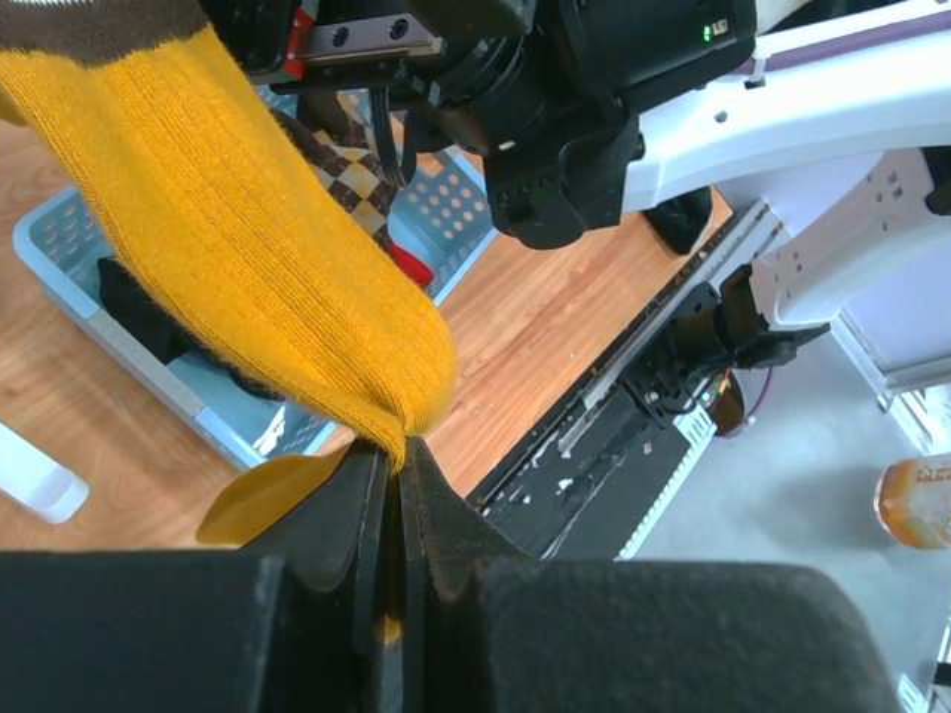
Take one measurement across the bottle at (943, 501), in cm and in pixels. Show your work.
True span ≈ 10.0 cm
Edges: (942, 455), (944, 547)
Apparent span = √((944 − 942)² + (547 − 455)²) = 92 px
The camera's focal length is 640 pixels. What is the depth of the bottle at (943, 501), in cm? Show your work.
Distance from the camera = focal length × true span / apparent span = 640 × 10.0 / 92 = 69.6 cm
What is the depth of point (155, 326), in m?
0.385
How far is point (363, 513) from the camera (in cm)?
9.4
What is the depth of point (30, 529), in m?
0.381
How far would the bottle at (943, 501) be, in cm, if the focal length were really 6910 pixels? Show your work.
Distance from the camera = focal length × true span / apparent span = 6910 × 10.0 / 92 = 751.1 cm
